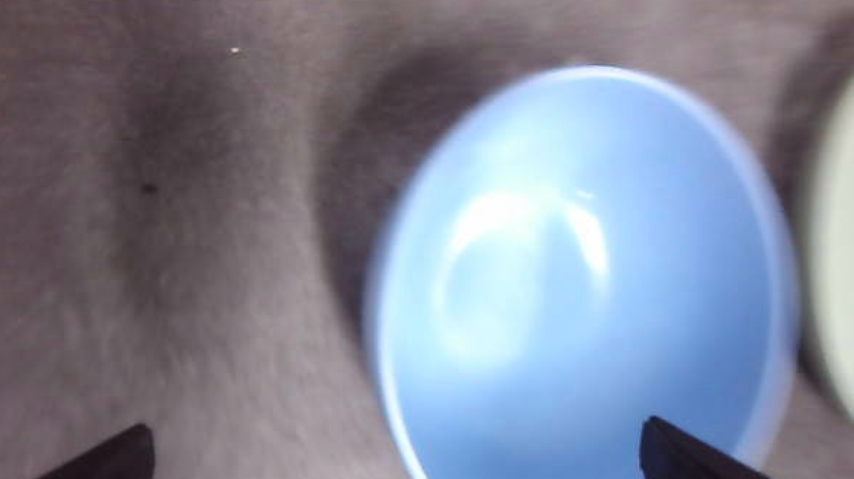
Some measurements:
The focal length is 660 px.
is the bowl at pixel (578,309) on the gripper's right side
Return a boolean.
True
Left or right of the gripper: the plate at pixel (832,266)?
right
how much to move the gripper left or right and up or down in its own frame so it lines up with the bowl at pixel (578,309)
6.3 cm to the right and 2.2 cm down
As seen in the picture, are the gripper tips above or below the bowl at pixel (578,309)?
Below
